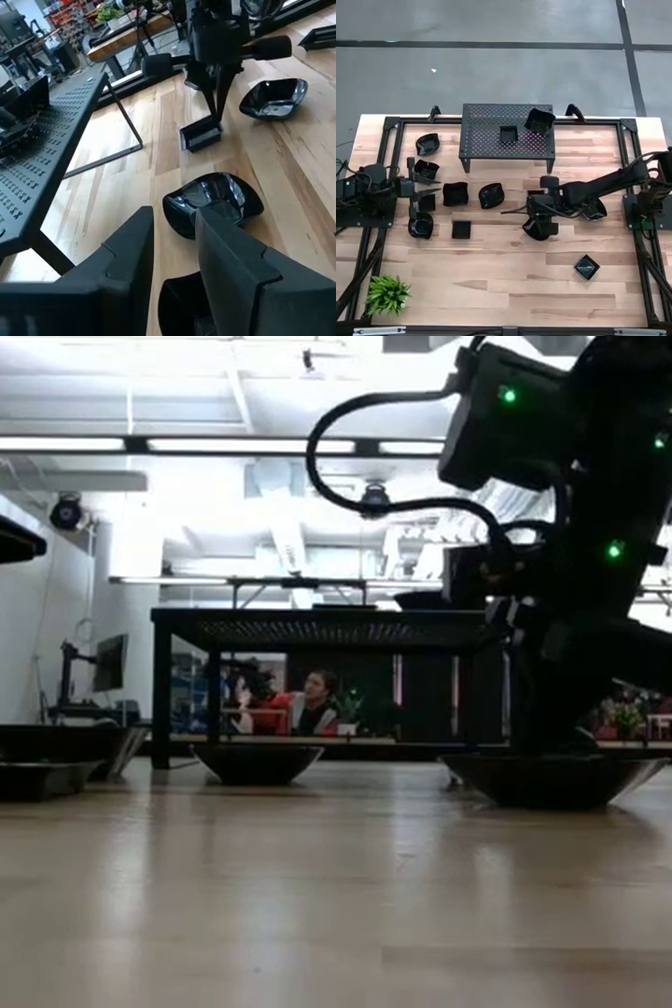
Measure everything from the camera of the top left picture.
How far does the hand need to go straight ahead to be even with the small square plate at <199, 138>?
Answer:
32.9 centimeters or so.
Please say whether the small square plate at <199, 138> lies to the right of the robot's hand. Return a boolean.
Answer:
True
